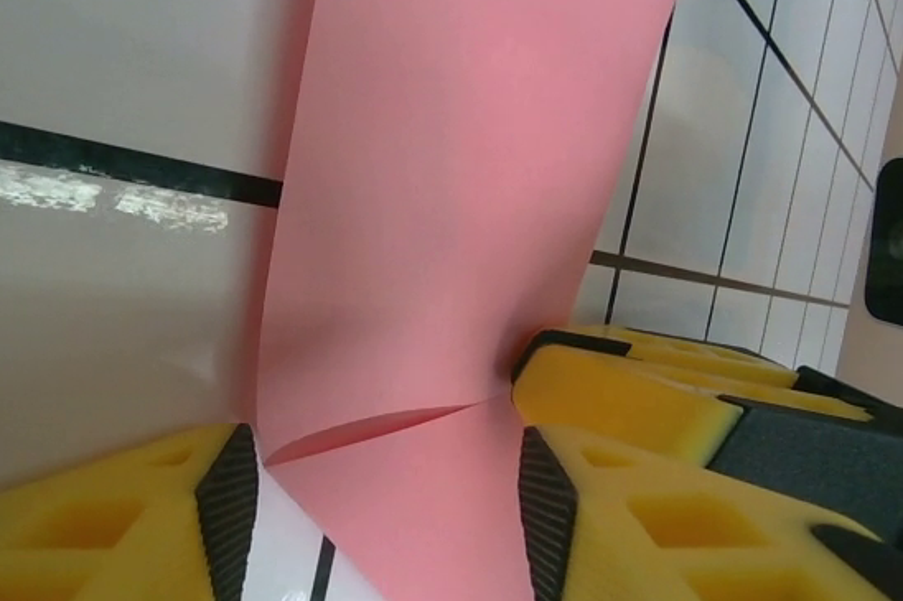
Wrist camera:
Query: The thin salmon-pink paper plane sideways from the fingers: how far, in cm?
Result: Right: 1.8cm
Query: Needed: the hand-frame displacement taking the fingertips to the pink paper @ <417, 501>.
A: right: 0.6cm; down: 3.9cm; forward: 2.4cm
B: right: 0.6cm; up: 3.9cm; forward: 2.4cm
Result: A: right: 0.6cm; down: 3.9cm; forward: 2.4cm
Query: How far past the fingertips, in the pointing direction, is the thin salmon-pink paper plane?
A: 3.6cm
B: 5.3cm
Result: B: 5.3cm
